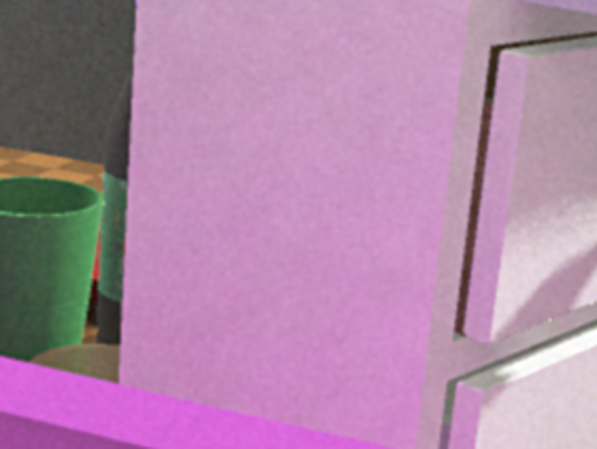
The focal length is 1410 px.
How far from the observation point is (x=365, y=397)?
0.55m

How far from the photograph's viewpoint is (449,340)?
20.97 inches

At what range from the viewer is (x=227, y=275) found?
1.923 ft

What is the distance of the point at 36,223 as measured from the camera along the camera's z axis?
0.76 m

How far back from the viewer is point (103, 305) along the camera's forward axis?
853 millimetres

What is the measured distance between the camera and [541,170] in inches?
20.79

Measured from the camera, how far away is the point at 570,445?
1.993 ft

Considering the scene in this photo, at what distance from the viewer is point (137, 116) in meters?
0.61

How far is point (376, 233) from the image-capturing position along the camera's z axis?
530mm
